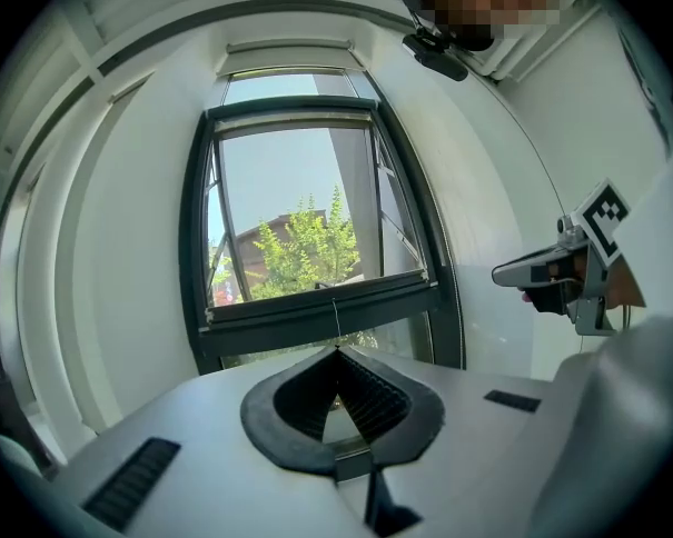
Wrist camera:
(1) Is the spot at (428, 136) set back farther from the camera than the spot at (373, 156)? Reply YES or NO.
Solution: NO.
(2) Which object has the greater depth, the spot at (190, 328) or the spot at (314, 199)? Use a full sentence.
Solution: Of the spot at (190, 328) and the spot at (314, 199), the one with the larger depth is the spot at (314, 199).
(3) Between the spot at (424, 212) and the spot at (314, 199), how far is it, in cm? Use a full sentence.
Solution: Measured in 3D, the distance from the spot at (314, 199) to the spot at (424, 212) is 42.8 centimeters.
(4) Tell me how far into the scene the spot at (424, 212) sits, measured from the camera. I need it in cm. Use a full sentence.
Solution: The spot at (424, 212) is at a depth of 50.3 centimeters.
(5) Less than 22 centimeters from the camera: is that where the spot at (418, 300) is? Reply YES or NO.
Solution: NO.
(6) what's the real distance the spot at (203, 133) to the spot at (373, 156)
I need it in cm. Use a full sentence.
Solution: The direct distance between the spot at (203, 133) and the spot at (373, 156) works out to 68.7 centimeters.
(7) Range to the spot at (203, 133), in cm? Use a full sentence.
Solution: Looking through the camera, the spot at (203, 133) is about 40.2 centimeters away.
